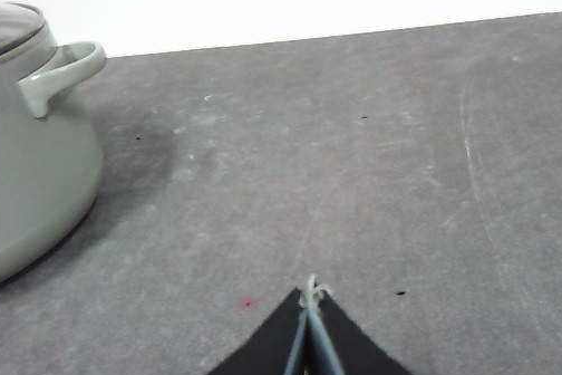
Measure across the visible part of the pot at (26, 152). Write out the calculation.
Actual span ~ 18.3 cm
Opposite edges: (26, 6), (26, 265)
Span in the image = 265 - 6 = 259 px
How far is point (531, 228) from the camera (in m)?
0.326
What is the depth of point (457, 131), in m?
0.446
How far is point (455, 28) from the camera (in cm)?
70.0
